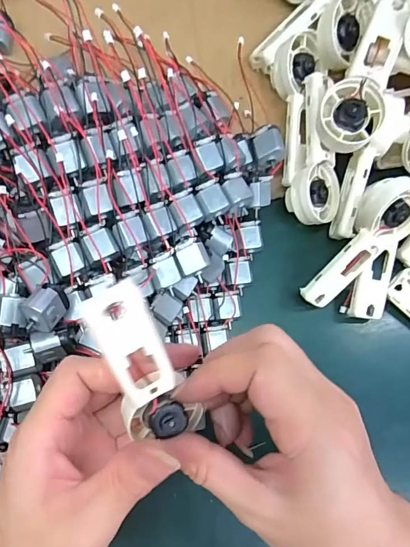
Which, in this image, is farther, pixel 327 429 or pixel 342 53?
pixel 342 53

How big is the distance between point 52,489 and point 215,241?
184mm

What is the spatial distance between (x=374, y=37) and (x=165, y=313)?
0.212 metres

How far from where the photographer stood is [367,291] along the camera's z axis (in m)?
0.302

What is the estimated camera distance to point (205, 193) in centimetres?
27.4

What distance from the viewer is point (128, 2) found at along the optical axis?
0.349 meters

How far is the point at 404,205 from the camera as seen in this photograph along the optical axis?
280mm

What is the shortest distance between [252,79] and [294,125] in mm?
54

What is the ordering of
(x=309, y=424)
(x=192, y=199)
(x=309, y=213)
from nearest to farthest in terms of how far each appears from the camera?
(x=309, y=424) < (x=192, y=199) < (x=309, y=213)

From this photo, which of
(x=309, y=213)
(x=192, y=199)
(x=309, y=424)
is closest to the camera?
(x=309, y=424)

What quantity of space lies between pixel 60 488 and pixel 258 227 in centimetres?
21.8

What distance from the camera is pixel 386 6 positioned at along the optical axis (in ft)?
0.998

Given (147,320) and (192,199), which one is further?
(192,199)

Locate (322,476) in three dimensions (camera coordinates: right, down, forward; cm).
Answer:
(4.6, 8.1, 15.3)

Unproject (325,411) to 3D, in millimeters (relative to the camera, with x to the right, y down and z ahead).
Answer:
(50, 59, 166)

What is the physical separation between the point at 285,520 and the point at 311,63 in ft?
0.946

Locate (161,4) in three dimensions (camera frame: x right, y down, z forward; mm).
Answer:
(-36, -192, 355)

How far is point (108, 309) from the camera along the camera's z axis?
0.149 metres

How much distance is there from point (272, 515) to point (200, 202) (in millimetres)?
186

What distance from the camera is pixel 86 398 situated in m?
0.183

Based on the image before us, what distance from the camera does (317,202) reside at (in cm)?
30.9

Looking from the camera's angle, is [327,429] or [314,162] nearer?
[327,429]

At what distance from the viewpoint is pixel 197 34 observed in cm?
35.2
